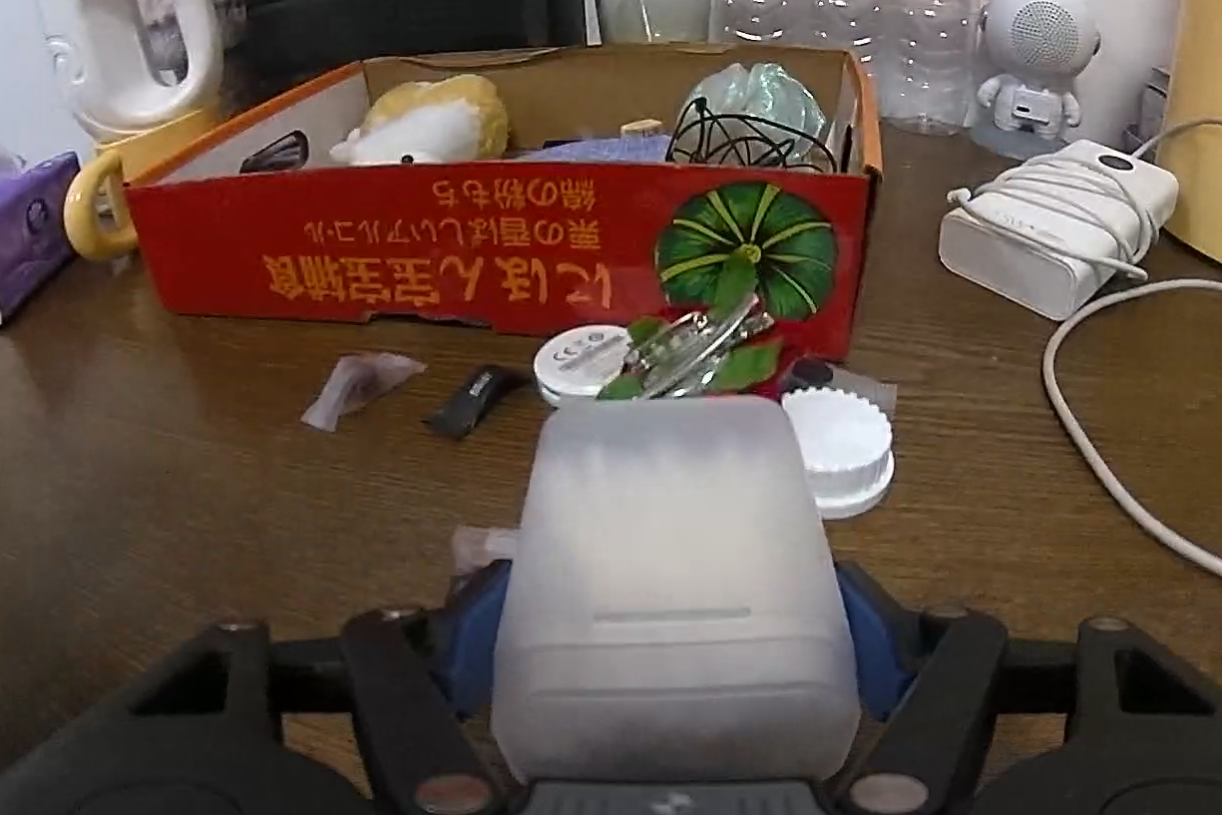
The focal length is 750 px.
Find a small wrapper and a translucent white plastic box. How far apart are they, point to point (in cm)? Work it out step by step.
Small wrapper: pixel (360, 384), depth ≈ 24.4 cm
Translucent white plastic box: pixel (674, 581), depth ≈ 11.4 cm
Gap in the image plane ≈ 11.5 cm
Depth gap = 24.4 - 11.4 = 13.0 cm
Distance = √(gap in the image plane² + depth gap²) = √(11.5² + 13.0²) = 17.4 cm
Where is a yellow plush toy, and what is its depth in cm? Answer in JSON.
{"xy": [435, 120], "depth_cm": 37.1}
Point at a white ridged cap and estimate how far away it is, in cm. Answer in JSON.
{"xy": [839, 446], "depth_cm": 19.7}
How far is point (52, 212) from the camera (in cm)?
35.9
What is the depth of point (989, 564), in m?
0.183
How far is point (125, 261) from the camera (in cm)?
37.1
